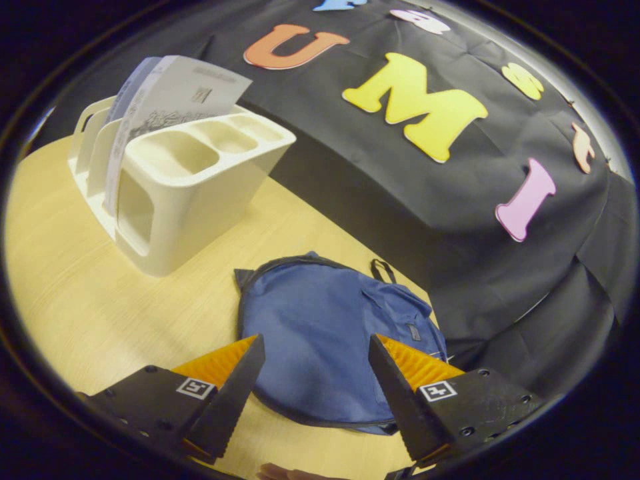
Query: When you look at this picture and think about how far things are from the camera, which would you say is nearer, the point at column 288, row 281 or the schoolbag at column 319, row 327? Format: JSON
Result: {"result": "schoolbag at column 319, row 327"}
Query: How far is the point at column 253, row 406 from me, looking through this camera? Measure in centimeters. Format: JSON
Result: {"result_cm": 15.3}
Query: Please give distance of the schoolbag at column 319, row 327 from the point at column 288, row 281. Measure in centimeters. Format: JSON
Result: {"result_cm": 7.8}
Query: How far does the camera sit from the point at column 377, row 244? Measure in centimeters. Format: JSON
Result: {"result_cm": 67.3}
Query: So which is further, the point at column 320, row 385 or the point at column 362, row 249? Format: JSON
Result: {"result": "point at column 362, row 249"}
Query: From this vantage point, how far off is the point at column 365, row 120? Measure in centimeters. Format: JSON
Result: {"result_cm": 54.2}
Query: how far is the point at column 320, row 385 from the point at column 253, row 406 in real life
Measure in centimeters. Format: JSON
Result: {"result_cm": 7.8}
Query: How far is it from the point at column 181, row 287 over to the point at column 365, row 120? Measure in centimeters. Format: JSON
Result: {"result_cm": 63.4}
